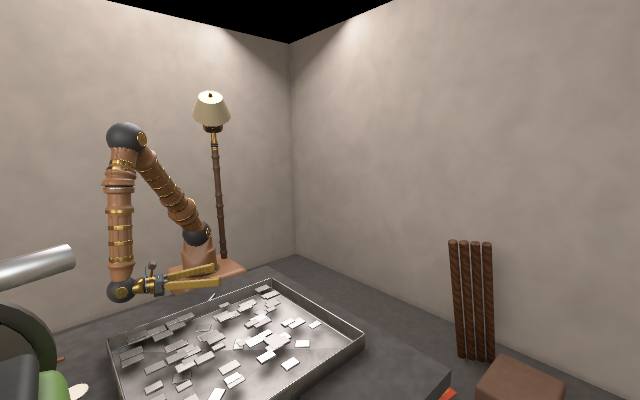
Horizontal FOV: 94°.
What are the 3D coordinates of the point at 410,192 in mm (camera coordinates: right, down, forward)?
(751, -62, 2476)

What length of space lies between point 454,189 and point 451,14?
120.4 centimetres

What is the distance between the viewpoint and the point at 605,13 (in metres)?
1.497

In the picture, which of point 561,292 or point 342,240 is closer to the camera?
point 561,292

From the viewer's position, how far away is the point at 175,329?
1115mm

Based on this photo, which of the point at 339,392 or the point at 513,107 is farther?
the point at 513,107

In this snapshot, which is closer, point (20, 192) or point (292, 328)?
point (292, 328)

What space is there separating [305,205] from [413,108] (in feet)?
5.620

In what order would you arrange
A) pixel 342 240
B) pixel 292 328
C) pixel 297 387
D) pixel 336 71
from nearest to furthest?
pixel 297 387 < pixel 292 328 < pixel 336 71 < pixel 342 240

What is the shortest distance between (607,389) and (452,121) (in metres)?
1.837

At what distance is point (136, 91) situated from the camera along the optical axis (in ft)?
8.092

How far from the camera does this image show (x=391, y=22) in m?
2.381

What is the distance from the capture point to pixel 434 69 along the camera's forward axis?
7.149 ft

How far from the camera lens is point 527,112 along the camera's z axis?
179.8 centimetres

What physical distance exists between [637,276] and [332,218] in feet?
7.478

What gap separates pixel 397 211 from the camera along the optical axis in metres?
2.600

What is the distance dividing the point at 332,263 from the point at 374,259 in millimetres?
627

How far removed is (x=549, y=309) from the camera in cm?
186.0

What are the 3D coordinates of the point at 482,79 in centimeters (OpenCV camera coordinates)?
(106.4, -78.9, 195.4)

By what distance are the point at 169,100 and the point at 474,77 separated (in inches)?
96.42

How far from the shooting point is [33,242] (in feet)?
7.135

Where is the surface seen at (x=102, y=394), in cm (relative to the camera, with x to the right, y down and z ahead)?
(-63.7, 56.9, 87.3)

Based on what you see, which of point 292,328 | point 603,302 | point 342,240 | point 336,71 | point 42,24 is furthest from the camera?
point 342,240
